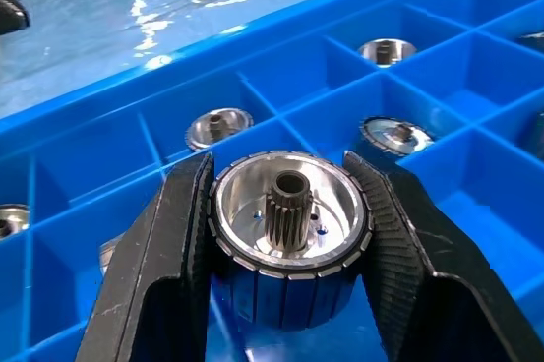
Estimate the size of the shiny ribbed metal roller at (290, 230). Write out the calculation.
Real span ≈ 3.8 cm
Endpoints: (290, 151), (290, 329)
Span in pixels = 329 - 151 = 178 px
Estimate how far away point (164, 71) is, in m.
0.193
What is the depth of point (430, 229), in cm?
6.5
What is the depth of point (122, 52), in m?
0.368
